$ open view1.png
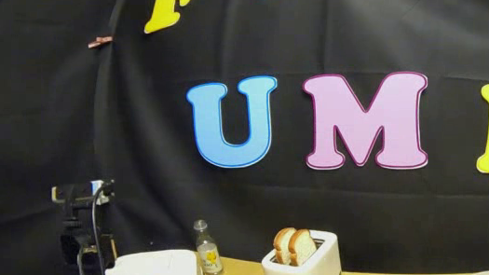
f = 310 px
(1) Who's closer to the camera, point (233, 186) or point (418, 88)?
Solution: point (418, 88)
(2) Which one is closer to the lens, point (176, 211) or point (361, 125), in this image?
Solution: point (361, 125)
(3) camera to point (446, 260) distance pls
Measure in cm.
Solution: 66.8
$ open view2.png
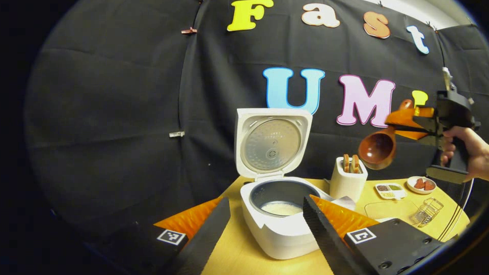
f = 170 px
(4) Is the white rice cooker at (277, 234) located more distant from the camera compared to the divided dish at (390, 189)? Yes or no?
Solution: no
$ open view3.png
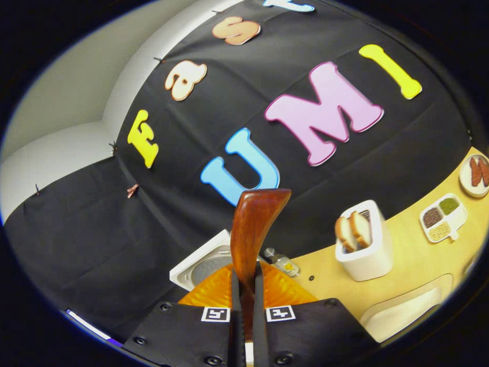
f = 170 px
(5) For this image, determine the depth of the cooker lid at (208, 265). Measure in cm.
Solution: 35.3
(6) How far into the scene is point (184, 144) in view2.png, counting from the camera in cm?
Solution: 93.5
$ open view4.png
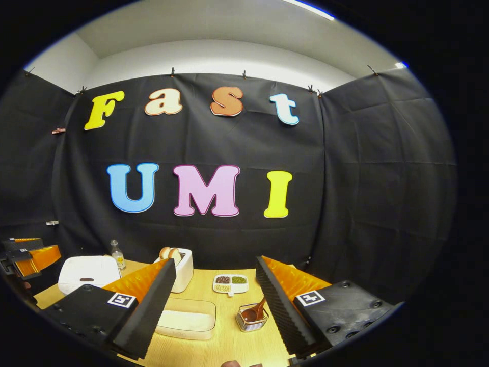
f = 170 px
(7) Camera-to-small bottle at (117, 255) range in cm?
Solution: 54.9
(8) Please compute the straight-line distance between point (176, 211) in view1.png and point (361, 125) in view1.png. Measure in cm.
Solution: 71.4
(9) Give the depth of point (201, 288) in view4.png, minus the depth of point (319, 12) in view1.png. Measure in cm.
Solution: -28.7
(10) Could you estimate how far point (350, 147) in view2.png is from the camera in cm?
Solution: 74.0
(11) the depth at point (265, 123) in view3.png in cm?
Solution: 58.5
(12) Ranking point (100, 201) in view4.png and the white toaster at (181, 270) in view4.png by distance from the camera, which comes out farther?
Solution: point (100, 201) in view4.png
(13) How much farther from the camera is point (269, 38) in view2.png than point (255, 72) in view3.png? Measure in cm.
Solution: 22.0
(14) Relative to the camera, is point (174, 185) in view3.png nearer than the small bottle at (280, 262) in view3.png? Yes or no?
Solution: no
